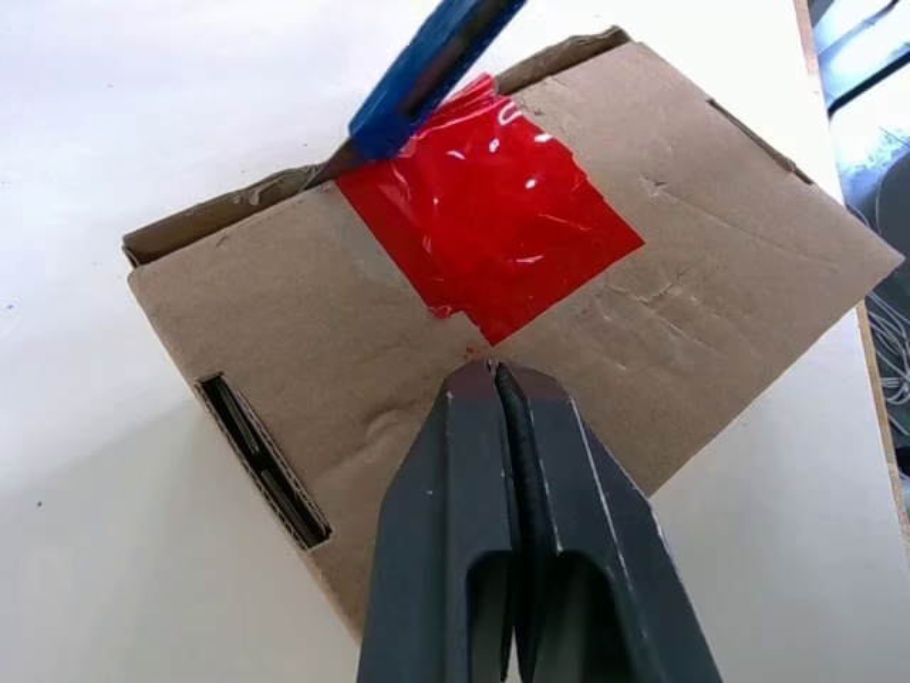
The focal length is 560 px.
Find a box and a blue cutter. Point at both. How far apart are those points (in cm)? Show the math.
Box: pixel (282, 312), depth ≈ 10.3 cm
Blue cutter: pixel (459, 29), depth ≈ 10.7 cm
Gap across the image ≈ 6.4 cm
Depth gap = 10.7 − 10.3 = 0.4 cm
Total distance = √(gap across the image² + depth gap²) = √(6.4² + 0.4²) = 6.4 cm
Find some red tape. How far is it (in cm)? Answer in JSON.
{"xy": [485, 212], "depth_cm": 12.0}
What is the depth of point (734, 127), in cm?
14.2
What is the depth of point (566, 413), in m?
0.085
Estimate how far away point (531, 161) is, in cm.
12.7
